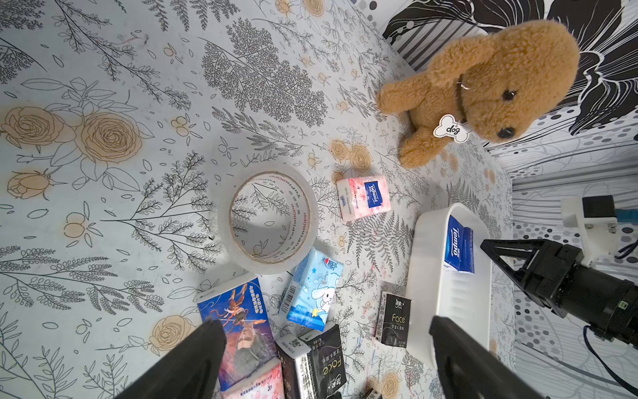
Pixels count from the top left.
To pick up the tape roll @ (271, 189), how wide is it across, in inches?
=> roughly 3.8 inches
